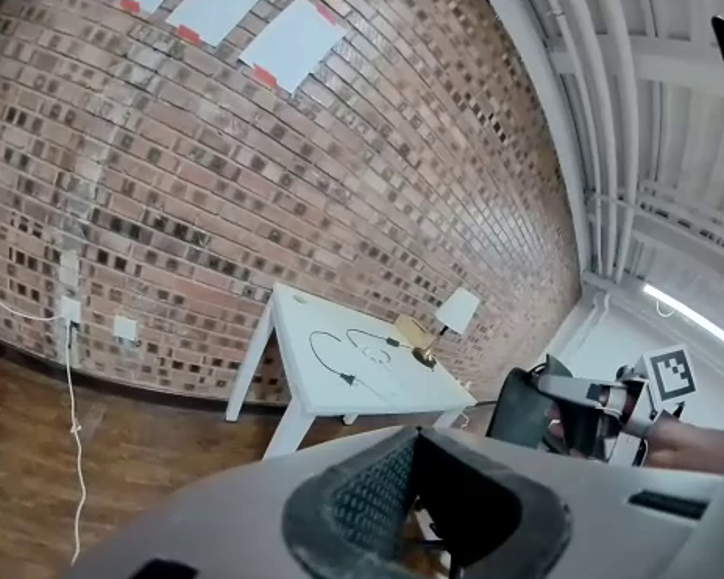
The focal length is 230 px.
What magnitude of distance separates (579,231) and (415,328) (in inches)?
91.22

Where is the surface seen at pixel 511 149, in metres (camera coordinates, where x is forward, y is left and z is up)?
(1.081, -0.796, 0.833)

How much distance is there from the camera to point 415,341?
1.14 meters

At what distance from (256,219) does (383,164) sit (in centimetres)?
51.1

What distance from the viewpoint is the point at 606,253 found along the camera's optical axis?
1840mm

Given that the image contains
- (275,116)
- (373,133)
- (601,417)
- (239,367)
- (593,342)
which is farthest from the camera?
(593,342)

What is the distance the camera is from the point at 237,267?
2.806ft

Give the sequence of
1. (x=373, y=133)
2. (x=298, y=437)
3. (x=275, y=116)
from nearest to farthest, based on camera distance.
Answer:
(x=298, y=437) → (x=275, y=116) → (x=373, y=133)

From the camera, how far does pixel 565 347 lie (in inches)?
108.28

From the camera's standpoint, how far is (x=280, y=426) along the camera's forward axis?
1.783 feet

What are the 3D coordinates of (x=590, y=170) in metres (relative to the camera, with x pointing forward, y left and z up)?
(1.485, -2.061, 1.228)

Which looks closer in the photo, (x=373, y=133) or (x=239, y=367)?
(x=373, y=133)

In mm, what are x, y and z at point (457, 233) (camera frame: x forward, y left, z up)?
(1209, -512, 319)

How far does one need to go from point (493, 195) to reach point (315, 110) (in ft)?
3.35

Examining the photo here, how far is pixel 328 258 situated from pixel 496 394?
3.28 m

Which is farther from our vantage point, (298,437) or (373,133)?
(373,133)

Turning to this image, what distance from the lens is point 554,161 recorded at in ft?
4.15

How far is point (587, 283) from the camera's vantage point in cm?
249.9

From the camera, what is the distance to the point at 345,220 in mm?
943

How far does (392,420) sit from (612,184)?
100.30 inches

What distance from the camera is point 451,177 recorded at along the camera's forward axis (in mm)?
1032

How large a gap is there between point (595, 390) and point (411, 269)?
104.6 centimetres
